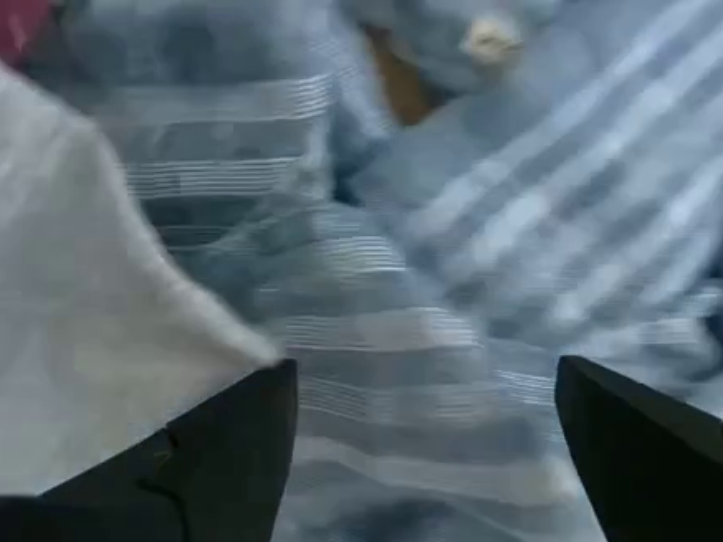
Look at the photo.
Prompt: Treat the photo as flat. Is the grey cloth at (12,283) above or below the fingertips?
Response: above

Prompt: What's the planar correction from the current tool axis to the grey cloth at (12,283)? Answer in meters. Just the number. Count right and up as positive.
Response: -0.086, 0.020

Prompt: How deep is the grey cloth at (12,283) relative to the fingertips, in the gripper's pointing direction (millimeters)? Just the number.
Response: 6

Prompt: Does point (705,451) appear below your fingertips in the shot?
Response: yes

